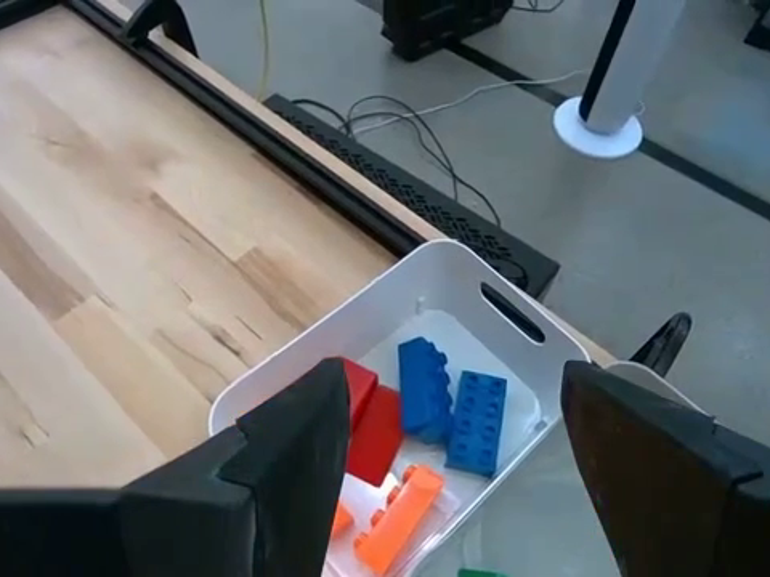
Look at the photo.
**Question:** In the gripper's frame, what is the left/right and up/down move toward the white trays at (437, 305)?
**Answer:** Move 0.7 cm to the right and 9.6 cm down.

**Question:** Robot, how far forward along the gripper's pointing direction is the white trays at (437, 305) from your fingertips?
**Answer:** 28.1 cm in the pointing direction.

